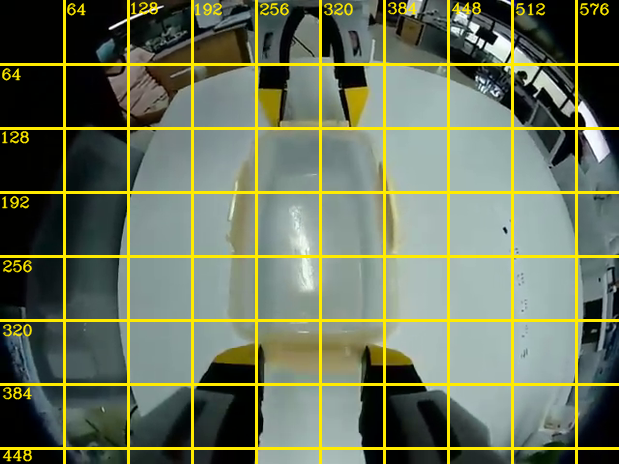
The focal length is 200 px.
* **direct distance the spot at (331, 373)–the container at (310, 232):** 5.5 in.
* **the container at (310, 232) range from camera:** 7.5 in.
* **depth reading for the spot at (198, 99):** 11.8 in.
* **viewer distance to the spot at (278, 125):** 6.5 in.
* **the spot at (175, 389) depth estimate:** 6.2 in.
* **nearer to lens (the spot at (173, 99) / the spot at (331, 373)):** The spot at (331, 373).
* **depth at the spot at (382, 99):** 11.1 in.
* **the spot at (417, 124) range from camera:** 10.4 in.
